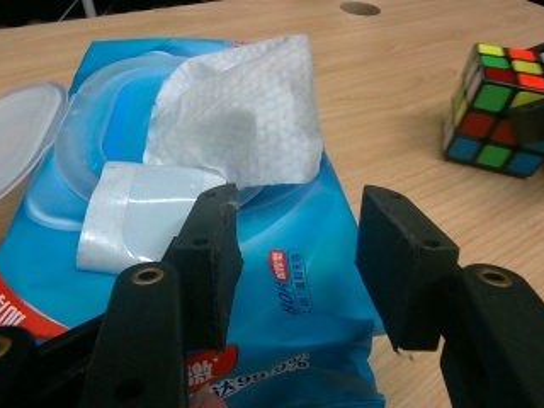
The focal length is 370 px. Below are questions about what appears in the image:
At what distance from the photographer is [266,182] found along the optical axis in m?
0.114

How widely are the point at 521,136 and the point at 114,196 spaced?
21.9 centimetres

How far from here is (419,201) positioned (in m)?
0.222

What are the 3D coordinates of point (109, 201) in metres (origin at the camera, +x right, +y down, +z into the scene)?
(-0.045, -0.001, 0.101)

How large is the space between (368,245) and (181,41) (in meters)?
0.161

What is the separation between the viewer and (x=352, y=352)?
9.8 centimetres

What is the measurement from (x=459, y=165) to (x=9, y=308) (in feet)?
0.833

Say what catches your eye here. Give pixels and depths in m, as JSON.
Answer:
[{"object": "white wipe", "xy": [245, 119], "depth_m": 0.116}]

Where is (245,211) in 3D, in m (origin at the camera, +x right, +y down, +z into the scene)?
(-0.009, 0.003, 0.121)

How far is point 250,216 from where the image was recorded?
0.395 ft

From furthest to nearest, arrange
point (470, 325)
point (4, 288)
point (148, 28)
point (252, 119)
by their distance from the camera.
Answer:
point (148, 28) > point (252, 119) > point (4, 288) > point (470, 325)

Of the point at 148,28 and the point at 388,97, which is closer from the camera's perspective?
the point at 388,97

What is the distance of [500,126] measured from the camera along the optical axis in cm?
22.2

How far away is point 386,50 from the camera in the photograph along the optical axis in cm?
37.1

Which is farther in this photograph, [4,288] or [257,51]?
[257,51]

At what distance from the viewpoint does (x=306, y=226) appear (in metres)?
0.125

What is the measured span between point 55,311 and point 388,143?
22.9 cm

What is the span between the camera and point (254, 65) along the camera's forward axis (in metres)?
0.125
